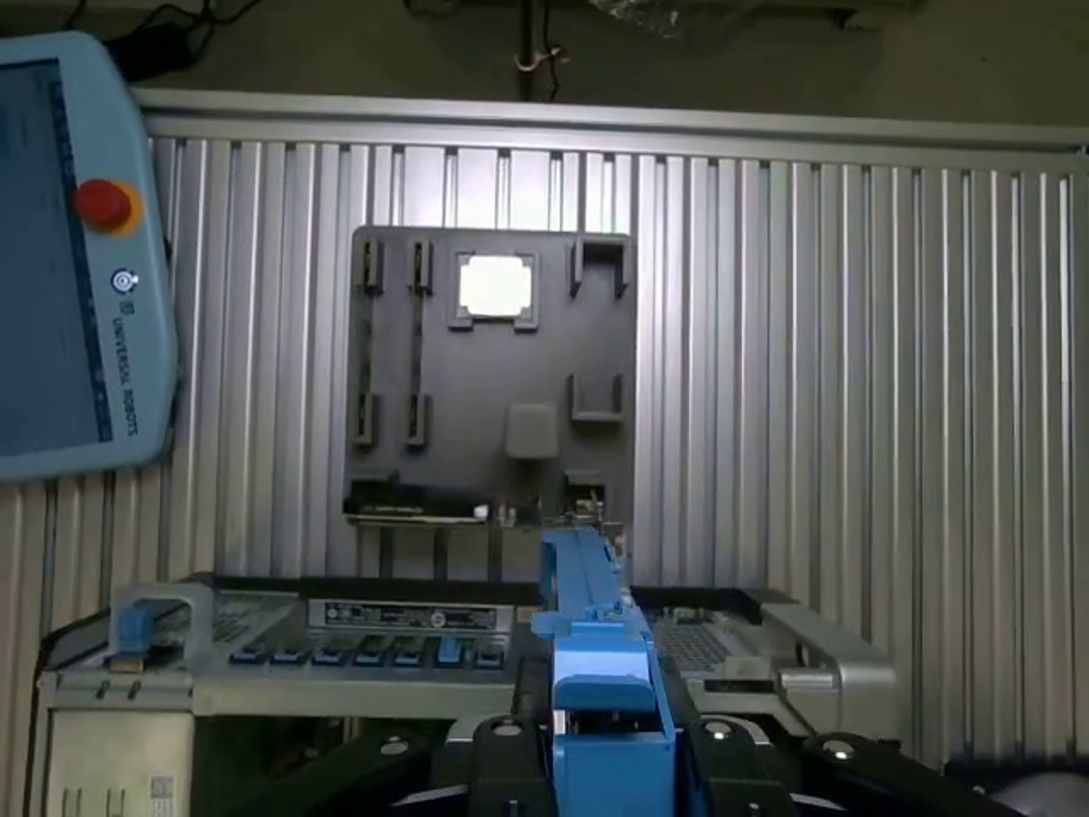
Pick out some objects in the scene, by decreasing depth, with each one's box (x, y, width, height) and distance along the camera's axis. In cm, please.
black plastic fixture tray: [344, 228, 292, 296]; 48.0 cm
grey plastic block: [505, 403, 55, 58]; 34.7 cm

